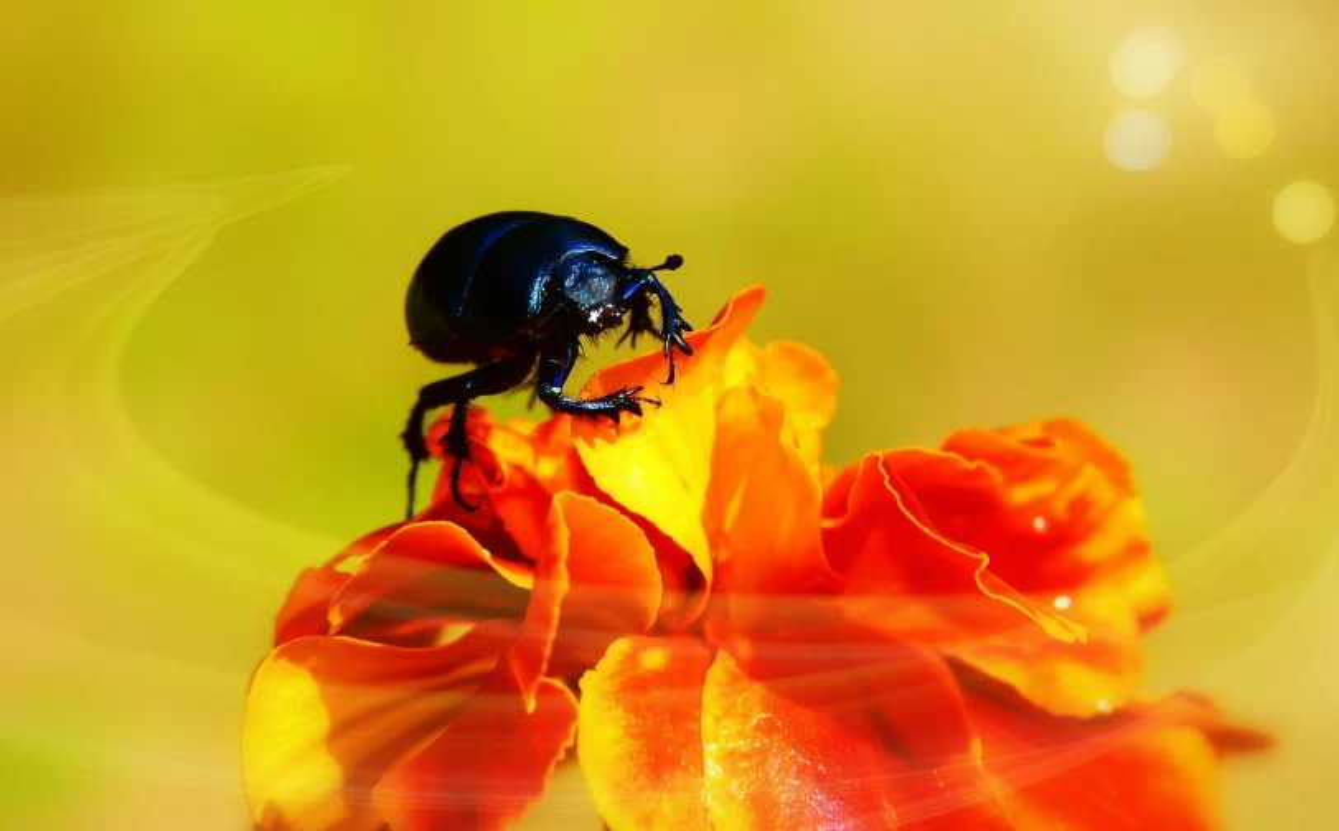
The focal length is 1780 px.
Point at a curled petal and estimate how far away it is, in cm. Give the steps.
Position in the image: (665, 432)
Endpoints: (642, 515), (744, 291)
Span in pixels = sqrt((744 - 642)**2 + (515 - 291)**2) = 246 px
True span ~ 1.3 cm
Depth = focal length * true span / span in pixels = 1780 * 1.3 / 246 = 9.4 cm
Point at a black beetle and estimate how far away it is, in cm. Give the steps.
Position in the image: (526, 317)
Endpoints: (411, 409), (675, 254)
Span in pixels = sqrt((675 - 411)**2 + (409 - 254)**2) = 306 px
True span ~ 1.6 cm
Depth = focal length * true span / span in pixels = 1780 * 1.6 / 306 = 9.3 cm
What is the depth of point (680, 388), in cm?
9.3
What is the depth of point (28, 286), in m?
0.115
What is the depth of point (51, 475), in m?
0.111
